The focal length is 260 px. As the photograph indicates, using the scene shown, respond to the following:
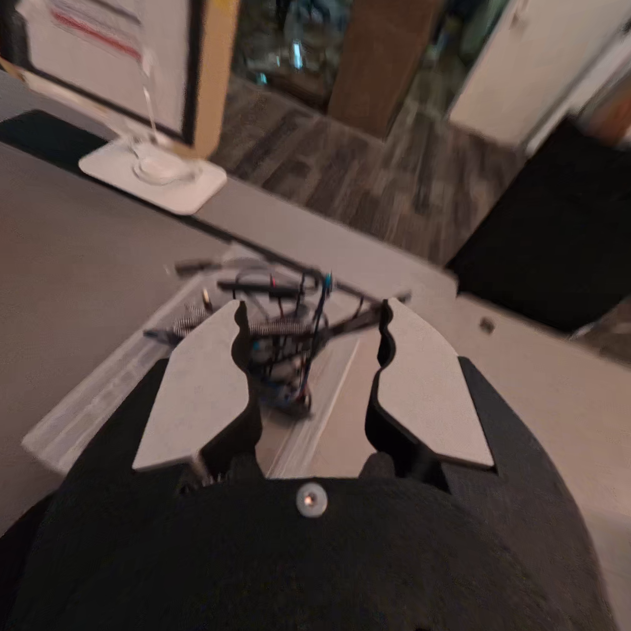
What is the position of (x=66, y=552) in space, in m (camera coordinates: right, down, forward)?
(-0.044, 0.042, 0.047)

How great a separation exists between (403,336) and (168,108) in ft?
1.464

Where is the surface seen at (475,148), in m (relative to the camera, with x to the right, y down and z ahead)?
(1.756, -1.839, 2.914)

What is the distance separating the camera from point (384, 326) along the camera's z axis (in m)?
0.117

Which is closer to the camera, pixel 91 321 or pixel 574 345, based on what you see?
pixel 91 321

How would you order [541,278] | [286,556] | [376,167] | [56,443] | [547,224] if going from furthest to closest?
1. [376,167]
2. [541,278]
3. [547,224]
4. [56,443]
5. [286,556]

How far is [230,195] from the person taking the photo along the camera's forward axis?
552 millimetres

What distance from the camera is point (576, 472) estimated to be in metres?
0.454

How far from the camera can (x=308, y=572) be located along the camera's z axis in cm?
4.2

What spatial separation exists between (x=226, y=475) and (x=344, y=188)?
209.9 cm

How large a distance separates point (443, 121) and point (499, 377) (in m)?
3.713

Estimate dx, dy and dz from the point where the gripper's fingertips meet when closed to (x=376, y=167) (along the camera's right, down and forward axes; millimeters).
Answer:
(501, -1210, 2035)

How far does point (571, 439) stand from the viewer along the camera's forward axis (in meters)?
0.484

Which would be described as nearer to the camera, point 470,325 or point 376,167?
point 470,325

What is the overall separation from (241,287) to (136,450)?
0.282m

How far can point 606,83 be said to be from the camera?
2.526 metres

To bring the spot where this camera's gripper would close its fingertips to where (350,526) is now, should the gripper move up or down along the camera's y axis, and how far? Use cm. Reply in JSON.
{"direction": "down", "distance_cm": 4.4}

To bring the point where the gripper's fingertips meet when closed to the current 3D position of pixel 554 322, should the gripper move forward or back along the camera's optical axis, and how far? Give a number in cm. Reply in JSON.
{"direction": "forward", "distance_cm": 61.1}

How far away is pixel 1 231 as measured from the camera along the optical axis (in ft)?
1.289

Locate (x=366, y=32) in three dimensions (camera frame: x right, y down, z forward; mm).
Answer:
(366, -2038, 1906)

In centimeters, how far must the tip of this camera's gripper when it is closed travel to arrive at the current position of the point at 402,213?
203.7

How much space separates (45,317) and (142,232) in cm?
18.7

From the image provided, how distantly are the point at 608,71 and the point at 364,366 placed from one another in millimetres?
4071

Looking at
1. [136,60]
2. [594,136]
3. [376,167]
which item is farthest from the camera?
[376,167]

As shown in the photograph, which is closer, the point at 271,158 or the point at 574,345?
the point at 574,345

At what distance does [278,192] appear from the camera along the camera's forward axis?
171.4cm

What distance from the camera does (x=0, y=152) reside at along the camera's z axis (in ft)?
1.513
